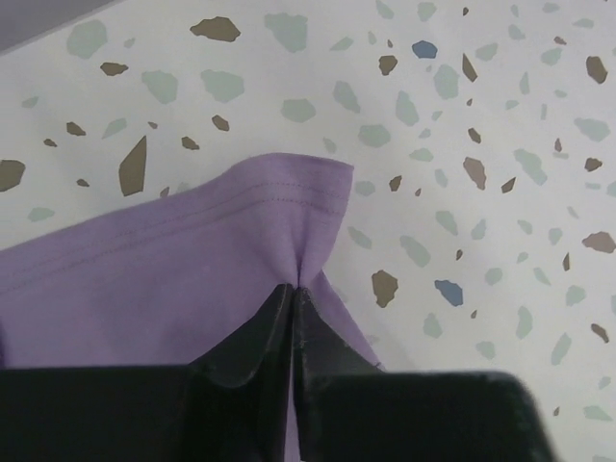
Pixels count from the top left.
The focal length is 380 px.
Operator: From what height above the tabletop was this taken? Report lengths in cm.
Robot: around 20.0 cm
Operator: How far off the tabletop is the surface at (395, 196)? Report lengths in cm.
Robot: around 0.0 cm
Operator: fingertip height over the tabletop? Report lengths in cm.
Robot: around 5.0 cm
